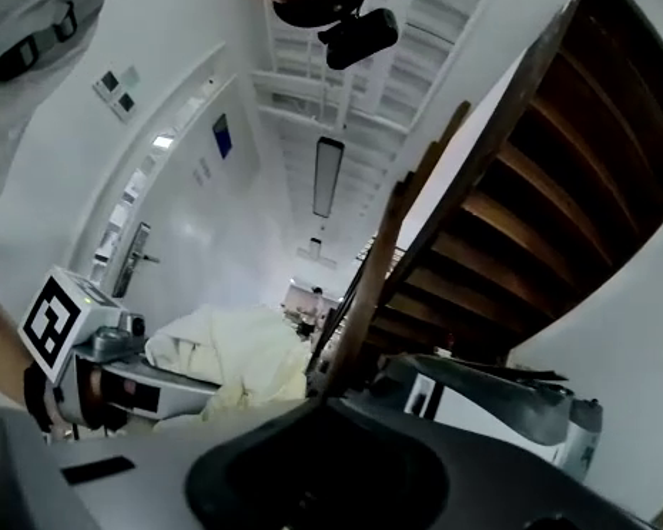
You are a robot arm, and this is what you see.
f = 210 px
Estimate the distance that separates the spot at column 238, row 215 and the spot at column 317, row 198. (in m) about 0.87 m
Please determine whether the spot at column 317, row 198 is closer to the camera than the spot at column 180, row 180. Answer yes or no. no
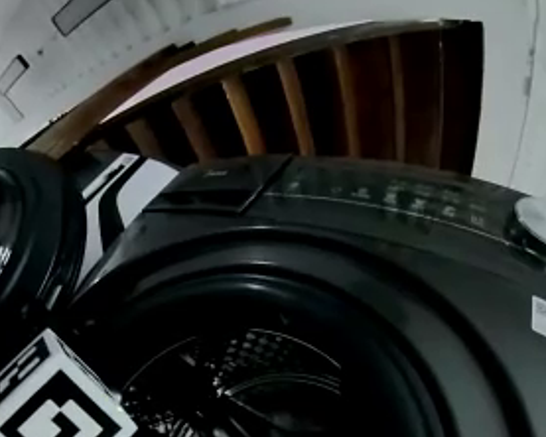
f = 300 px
Estimate the distance that separates the spot at column 233, row 87 and the spot at column 166, row 207. (in m) about 1.30 m
Please determine whether the spot at column 117, row 67 is closer to the camera than the spot at column 135, row 302. Answer yes or no. no
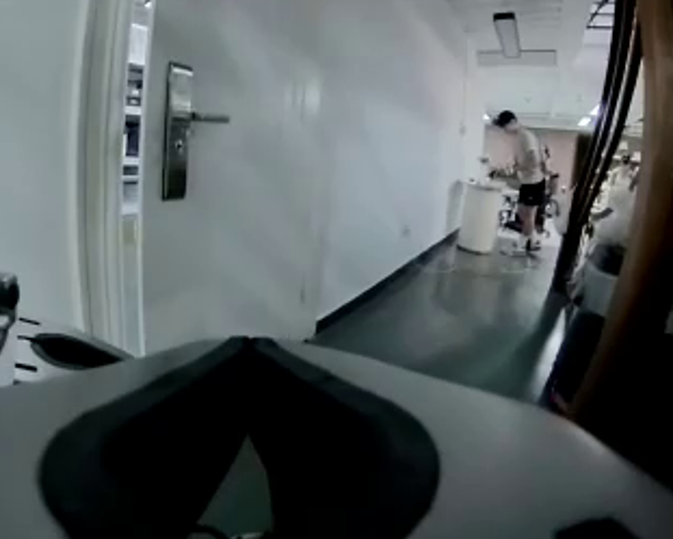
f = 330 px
Estimate the distance that separates the spot at column 76, row 76 and the spot at column 284, row 250. (in m) about 0.94 m
Please determine whether the spot at column 550, row 271 is closer to the camera than the spot at column 511, row 252. Answer yes or no. yes
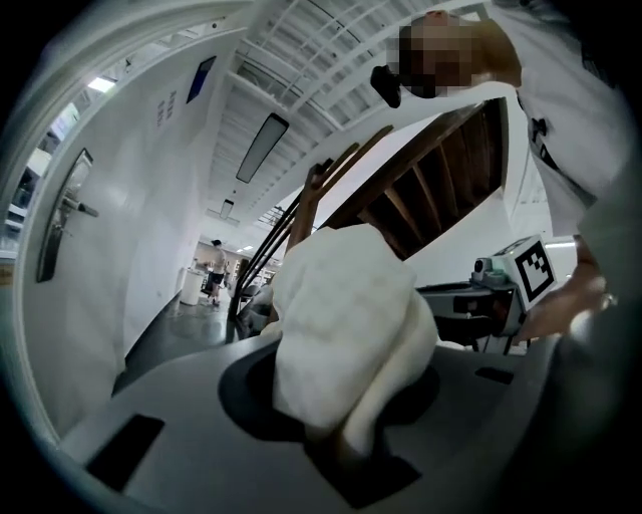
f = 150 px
Estimate the distance that separates the spot at column 198, row 159 and the spot at column 265, row 170. (in m) about 1.00 m
Please determine whether the spot at column 263, row 151 is closer to the camera than the spot at column 265, row 170. Answer yes or no. yes
